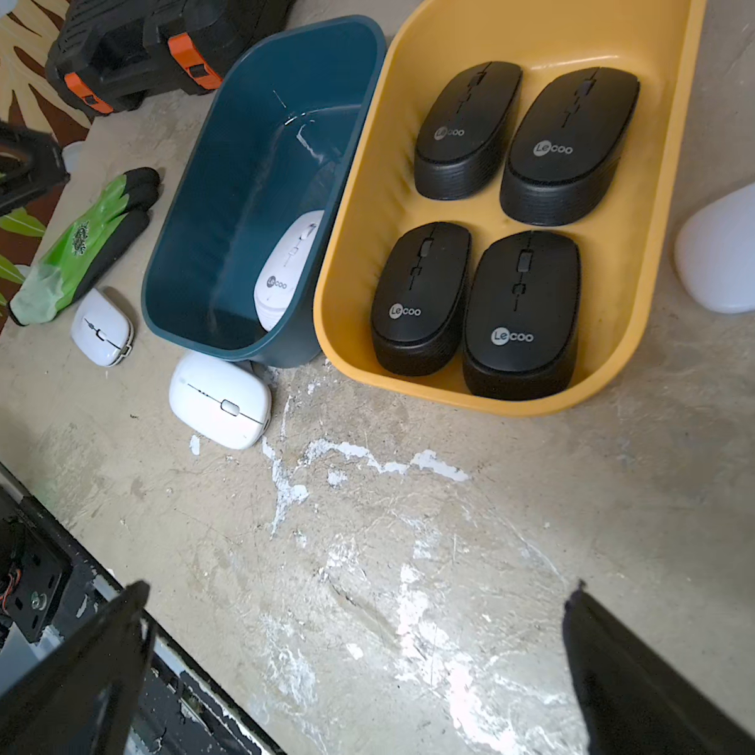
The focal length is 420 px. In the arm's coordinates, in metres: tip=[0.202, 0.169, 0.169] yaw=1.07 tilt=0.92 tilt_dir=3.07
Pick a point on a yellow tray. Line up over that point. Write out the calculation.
Yellow tray: at (633, 35)
Going straight down, the gripper lands at: (493, 572)
Error right in the picture ≈ 0.113 m
Error up in the picture ≈ 0.271 m
Picture right, in the arm's axes = (cos(yaw), sin(yaw)) = (cos(1.07), sin(1.07)) = (0.480, 0.877)
Picture up, in the arm's axes = (-sin(yaw), cos(yaw)) = (-0.877, 0.480)
Move = error right × picture right + error up × picture up = 0.113 × (0.480, 0.877) + 0.271 × (-0.877, 0.480) = (-0.183, 0.229) m
Goal = tip + move = (0.202, 0.169) + (-0.183, 0.229) = (0.019, 0.398) m
Distance to move = √((-0.183)² + 0.229²) = 0.293 m
Already lined up (within 0.02 m)? 0.293 ≥ 0.02, so no
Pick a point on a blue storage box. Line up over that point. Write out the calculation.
Blue storage box: at (268, 168)
Going straight down, the gripper lands at: (493, 572)
Error right in the picture ≈ -0.167 m
Error up in the picture ≈ 0.319 m
Picture right, in the arm's axes = (cos(yaw), sin(yaw)) = (cos(1.07), sin(1.07)) = (0.480, 0.877)
Picture up, in the arm's axes = (-sin(yaw), cos(yaw)) = (-0.877, 0.480)
Move = error right × picture right + error up × picture up = -0.167 × (0.480, 0.877) + 0.319 × (-0.877, 0.480) = (-0.360, 0.007) m
Goal = tip + move = (0.202, 0.169) + (-0.360, 0.007) = (-0.158, 0.176) m
Distance to move = √((-0.360)² + 0.007²) = 0.360 m
Already lined up (within 0.02 m)? 0.360 ≥ 0.02, so no
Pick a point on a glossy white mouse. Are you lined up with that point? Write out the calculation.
Glossy white mouse: at (276, 287)
Going straight down, the gripper lands at: (493, 572)
Error right in the picture ≈ -0.127 m
Error up in the picture ≈ 0.178 m
Picture right, in the arm's axes = (cos(yaw), sin(yaw)) = (cos(1.07), sin(1.07)) = (0.480, 0.877)
Picture up, in the arm's axes = (-sin(yaw), cos(yaw)) = (-0.877, 0.480)
Move = error right × picture right + error up × picture up = -0.127 × (0.480, 0.877) + 0.178 × (-0.877, 0.480) = (-0.217, -0.026) m
Goal = tip + move = (0.202, 0.169) + (-0.217, -0.026) = (-0.015, 0.143) m
Distance to move = √((-0.217)² + (-0.026)²) = 0.219 m
Lined up (within 0.02 m)? 0.219 ≥ 0.02, so no
